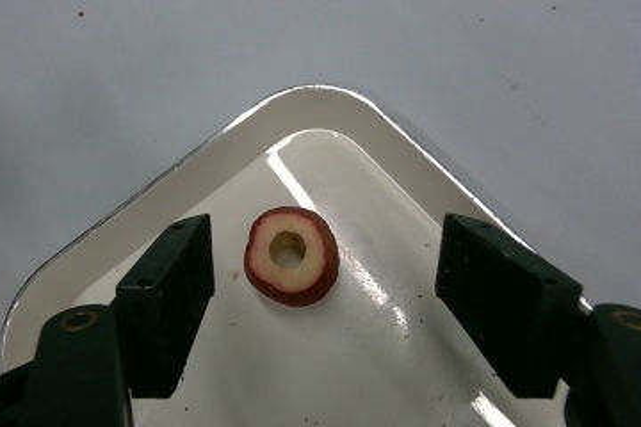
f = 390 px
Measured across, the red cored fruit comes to 28 millimetres.
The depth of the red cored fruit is 126 millimetres.
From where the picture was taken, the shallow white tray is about 121 millimetres away.
